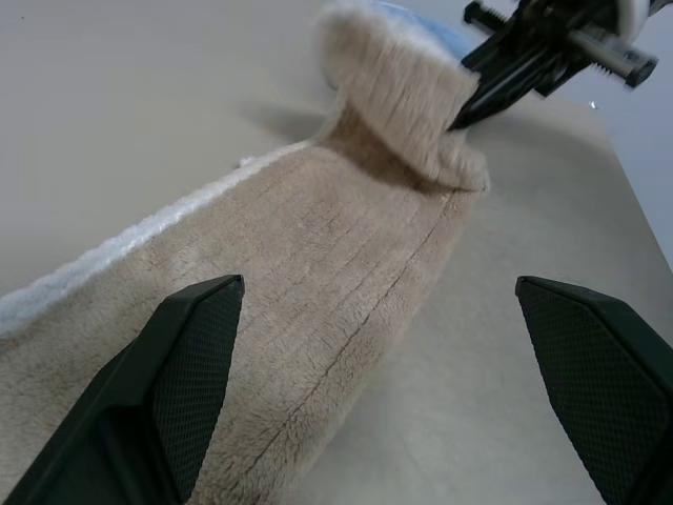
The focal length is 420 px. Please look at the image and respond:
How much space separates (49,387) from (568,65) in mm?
274

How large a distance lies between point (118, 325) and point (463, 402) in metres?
0.128

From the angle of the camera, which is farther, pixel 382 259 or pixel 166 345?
pixel 382 259

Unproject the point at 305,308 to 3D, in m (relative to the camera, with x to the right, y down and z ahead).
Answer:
(-0.012, 0.022, 0.163)

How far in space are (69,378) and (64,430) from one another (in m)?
0.073

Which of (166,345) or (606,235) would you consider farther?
(606,235)

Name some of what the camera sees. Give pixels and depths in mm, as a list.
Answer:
- towel (317, 274): 177 mm

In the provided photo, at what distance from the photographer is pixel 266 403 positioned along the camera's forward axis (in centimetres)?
13.4

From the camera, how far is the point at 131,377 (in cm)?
6.1

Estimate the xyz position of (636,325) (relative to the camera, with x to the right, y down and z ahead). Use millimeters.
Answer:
(51, 12, 70)

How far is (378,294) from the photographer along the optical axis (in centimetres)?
18.1

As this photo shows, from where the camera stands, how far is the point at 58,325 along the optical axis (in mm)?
129

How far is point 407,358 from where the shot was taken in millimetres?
167

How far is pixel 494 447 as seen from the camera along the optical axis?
152 mm

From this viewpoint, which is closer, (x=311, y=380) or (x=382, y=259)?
(x=311, y=380)

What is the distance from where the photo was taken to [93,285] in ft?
0.468

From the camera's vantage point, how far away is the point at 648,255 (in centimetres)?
28.6

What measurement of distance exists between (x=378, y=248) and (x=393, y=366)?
6.0 centimetres
